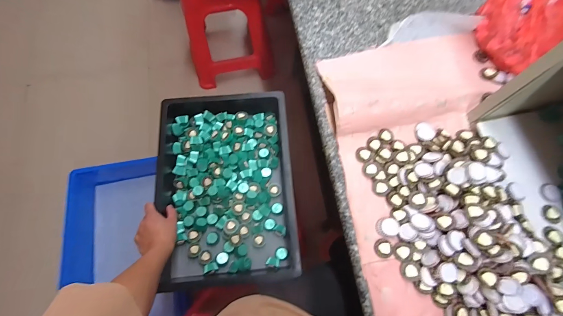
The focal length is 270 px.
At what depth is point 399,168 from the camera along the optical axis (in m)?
0.458

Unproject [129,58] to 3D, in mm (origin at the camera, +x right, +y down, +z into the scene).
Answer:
(-822, -537, 1460)

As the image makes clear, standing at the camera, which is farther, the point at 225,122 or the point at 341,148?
the point at 225,122

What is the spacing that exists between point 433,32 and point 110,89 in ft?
5.128

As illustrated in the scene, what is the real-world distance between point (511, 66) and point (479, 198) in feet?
1.002

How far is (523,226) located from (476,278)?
11.2 centimetres

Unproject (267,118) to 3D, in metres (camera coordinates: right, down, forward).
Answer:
(-0.039, -0.108, 0.745)

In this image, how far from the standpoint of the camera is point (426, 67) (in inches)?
21.22

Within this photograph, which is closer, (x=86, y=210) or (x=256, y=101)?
(x=256, y=101)

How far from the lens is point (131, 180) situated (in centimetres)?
127.1

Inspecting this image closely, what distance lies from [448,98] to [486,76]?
10.8 centimetres

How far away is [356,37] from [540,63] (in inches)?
12.38

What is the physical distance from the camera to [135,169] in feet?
4.219

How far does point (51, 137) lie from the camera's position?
5.154 feet

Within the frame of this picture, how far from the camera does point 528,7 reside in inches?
20.36

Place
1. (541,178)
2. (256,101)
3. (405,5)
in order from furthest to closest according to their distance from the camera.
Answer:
(256,101)
(405,5)
(541,178)

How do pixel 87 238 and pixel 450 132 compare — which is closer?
pixel 450 132

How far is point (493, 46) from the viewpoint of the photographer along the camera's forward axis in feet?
1.778

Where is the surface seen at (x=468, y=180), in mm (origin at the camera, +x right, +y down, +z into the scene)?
(287, 35, 417)

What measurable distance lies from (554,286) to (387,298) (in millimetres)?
238

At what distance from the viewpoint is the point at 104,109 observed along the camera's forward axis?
59.16 inches

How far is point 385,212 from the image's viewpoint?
17.43 inches

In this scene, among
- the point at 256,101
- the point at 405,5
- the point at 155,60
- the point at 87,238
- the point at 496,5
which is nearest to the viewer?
the point at 496,5
